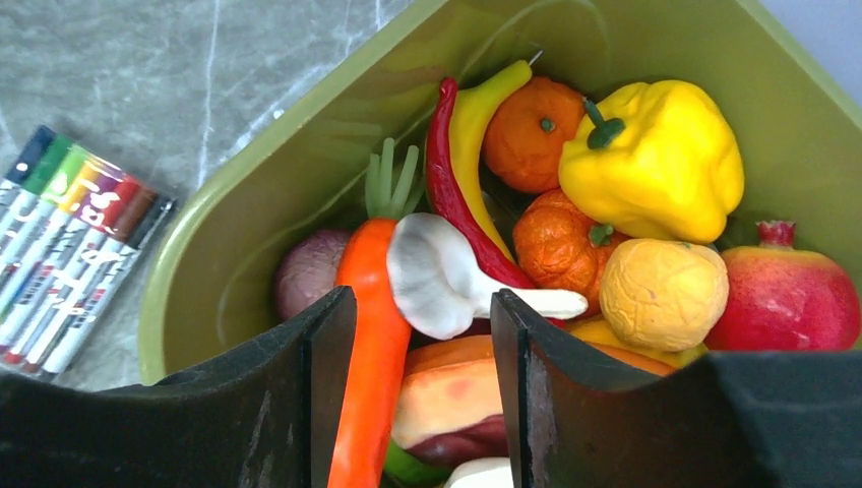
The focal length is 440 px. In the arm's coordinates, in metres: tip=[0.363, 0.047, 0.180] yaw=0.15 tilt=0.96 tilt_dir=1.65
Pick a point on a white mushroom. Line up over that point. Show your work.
White mushroom: pixel (437, 276)
Where the gripper would land: (416, 293)
Offset right in the picture ≈ 0.010 m
Offset up in the picture ≈ 0.008 m
Picture right, in the arm's axes = (cos(yaw), sin(yaw)) = (cos(0.15), sin(0.15)) = (0.989, 0.149)
Picture up, in the arm's axes = (-sin(yaw), cos(yaw)) = (-0.149, 0.989)
Move = offset right × picture right + offset up × picture up = 0.010 × (0.989, 0.149) + 0.008 × (-0.149, 0.989) = (0.009, 0.009) m
Goal = tip + move = (0.363, 0.047) + (0.009, 0.009) = (0.372, 0.056) m
Distance to move = √(0.009² + 0.009²) = 0.013 m
Lined up before the move (within 0.02 m)? 0.013 < 0.02, so yes
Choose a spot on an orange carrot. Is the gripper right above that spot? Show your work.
Orange carrot: pixel (371, 336)
Where the gripper would land: (416, 293)
Offset right in the picture ≈ -0.019 m
Offset up in the picture ≈ -0.018 m
Picture right, in the arm's axes = (cos(yaw), sin(yaw)) = (cos(0.15), sin(0.15)) = (0.989, 0.149)
Picture up, in the arm's axes = (-sin(yaw), cos(yaw)) = (-0.149, 0.989)
Move = offset right × picture right + offset up × picture up = -0.019 × (0.989, 0.149) + (-0.018) × (-0.149, 0.989) = (-0.016, -0.021) m
Goal = tip + move = (0.363, 0.047) + (-0.016, -0.021) = (0.347, 0.026) m
Distance to move = √((-0.016)² + (-0.021)²) = 0.026 m
Lined up (within 0.02 m)? 0.026 ≥ 0.02, so no
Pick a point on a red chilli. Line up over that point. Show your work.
Red chilli: pixel (452, 193)
Where the gripper would land: (416, 293)
Offset right in the picture ≈ 0.021 m
Offset up in the picture ≈ 0.052 m
Picture right, in the arm's axes = (cos(yaw), sin(yaw)) = (cos(0.15), sin(0.15)) = (0.989, 0.149)
Picture up, in the arm's axes = (-sin(yaw), cos(yaw)) = (-0.149, 0.989)
Move = offset right × picture right + offset up × picture up = 0.021 × (0.989, 0.149) + 0.052 × (-0.149, 0.989) = (0.013, 0.055) m
Goal = tip + move = (0.363, 0.047) + (0.013, 0.055) = (0.376, 0.102) m
Distance to move = √(0.013² + 0.055²) = 0.057 m
Lined up before the move (within 0.02 m)? 0.057 ≥ 0.02, so no
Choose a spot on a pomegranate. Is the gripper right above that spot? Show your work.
Pomegranate: pixel (787, 295)
Where the gripper would land: (416, 293)
Offset right in the picture ≈ 0.177 m
Offset up in the picture ≈ -0.001 m
Picture right, in the arm's axes = (cos(yaw), sin(yaw)) = (cos(0.15), sin(0.15)) = (0.989, 0.149)
Picture up, in the arm's axes = (-sin(yaw), cos(yaw)) = (-0.149, 0.989)
Move = offset right × picture right + offset up × picture up = 0.177 × (0.989, 0.149) + (-0.001) × (-0.149, 0.989) = (0.175, 0.025) m
Goal = tip + move = (0.363, 0.047) + (0.175, 0.025) = (0.538, 0.072) m
Distance to move = √(0.175² + 0.025²) = 0.177 m
Lined up (within 0.02 m)? 0.177 ≥ 0.02, so no
